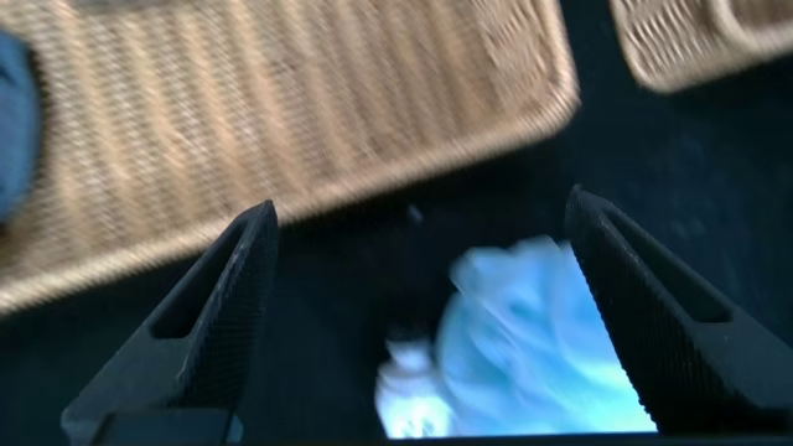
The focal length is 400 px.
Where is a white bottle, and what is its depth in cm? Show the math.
Pixel: (414, 410)
Endpoints: (376, 390), (440, 387)
Size in the image = sqrt((440 - 376)**2 + (390 - 387)**2) = 64 px
Actual size ~ 3.6 cm
Distance = focal length * actual size / size in the image = 400 * 3.6 / 64 = 22.5 cm
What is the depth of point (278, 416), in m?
0.236
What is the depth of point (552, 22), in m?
0.190
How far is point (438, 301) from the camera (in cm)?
25.2
